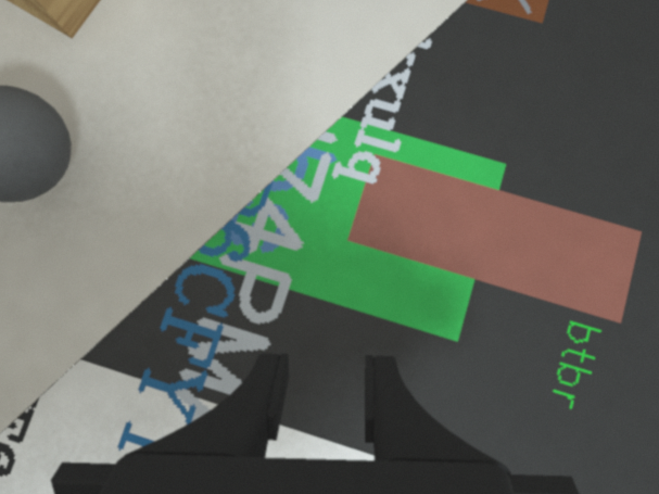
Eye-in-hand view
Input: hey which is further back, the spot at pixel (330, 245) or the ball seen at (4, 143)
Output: the spot at pixel (330, 245)
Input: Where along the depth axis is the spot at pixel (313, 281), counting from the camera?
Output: 0.212 meters
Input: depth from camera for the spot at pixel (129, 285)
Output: 0.213 meters
